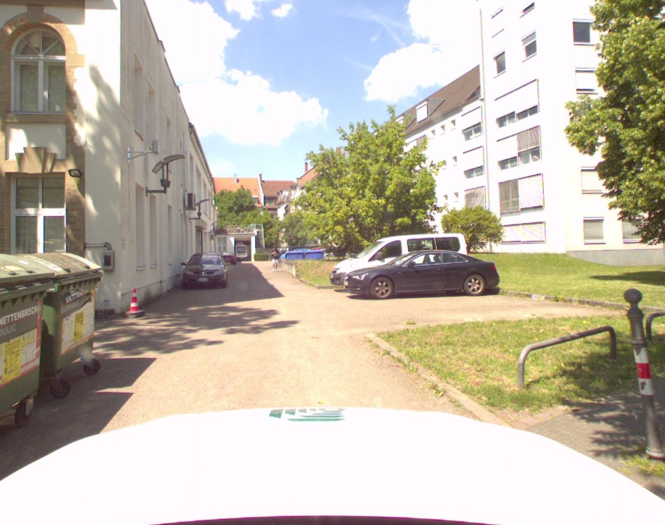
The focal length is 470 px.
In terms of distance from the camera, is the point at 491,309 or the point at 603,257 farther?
the point at 603,257

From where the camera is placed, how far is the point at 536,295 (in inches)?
501

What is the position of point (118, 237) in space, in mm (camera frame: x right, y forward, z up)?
(-4922, 10447, 577)

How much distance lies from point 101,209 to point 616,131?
15.4m

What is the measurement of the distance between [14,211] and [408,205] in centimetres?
1783

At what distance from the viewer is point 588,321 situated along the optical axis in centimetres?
801

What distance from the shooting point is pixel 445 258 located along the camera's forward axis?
50.5 ft

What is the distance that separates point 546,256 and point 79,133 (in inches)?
984

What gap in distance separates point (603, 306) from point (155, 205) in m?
12.8

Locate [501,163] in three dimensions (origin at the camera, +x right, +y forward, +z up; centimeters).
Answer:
(1216, 3487, 719)

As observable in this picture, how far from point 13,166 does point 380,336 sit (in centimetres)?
899

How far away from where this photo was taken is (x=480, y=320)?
8.96 metres

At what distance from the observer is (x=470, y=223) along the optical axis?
30.7 metres

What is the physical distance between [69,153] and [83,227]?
1719mm

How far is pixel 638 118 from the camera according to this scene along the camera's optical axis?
14.6m

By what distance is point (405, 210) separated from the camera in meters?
24.3

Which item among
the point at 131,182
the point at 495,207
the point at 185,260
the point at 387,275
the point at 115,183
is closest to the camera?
the point at 115,183

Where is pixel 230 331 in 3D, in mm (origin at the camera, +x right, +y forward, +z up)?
(-1842, 8334, -1194)

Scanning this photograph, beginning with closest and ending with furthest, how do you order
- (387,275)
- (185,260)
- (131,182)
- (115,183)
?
(115,183)
(131,182)
(387,275)
(185,260)

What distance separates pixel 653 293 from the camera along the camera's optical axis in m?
13.1

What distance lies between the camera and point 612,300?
11.3 meters

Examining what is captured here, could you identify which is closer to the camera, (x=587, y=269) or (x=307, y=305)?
(x=307, y=305)

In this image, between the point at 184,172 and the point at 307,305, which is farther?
the point at 184,172
